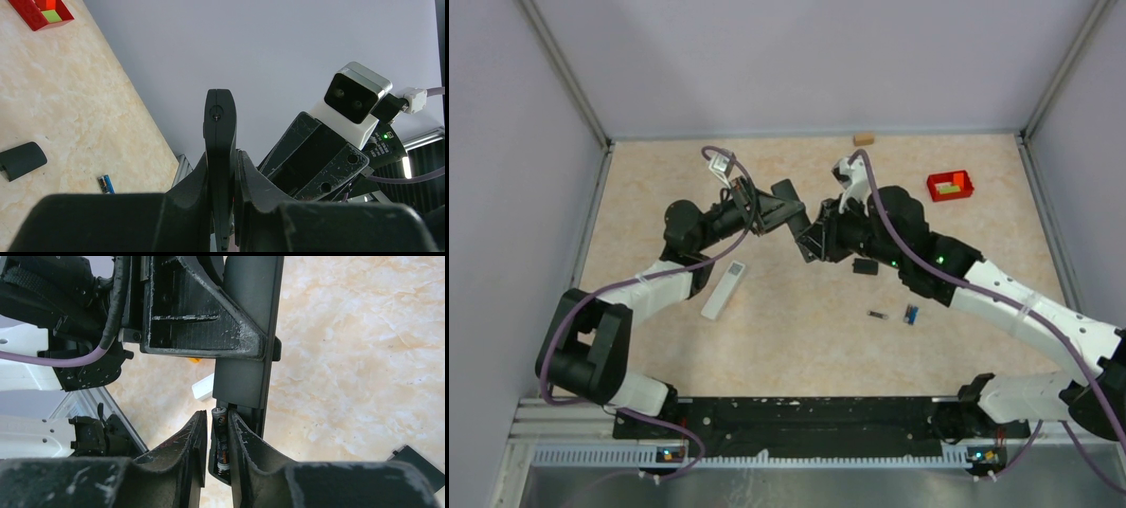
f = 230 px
Please estimate the fingertips' distance from the dark battery at x=220, y=437. Give it in cm. Leave out the unit.
1.5
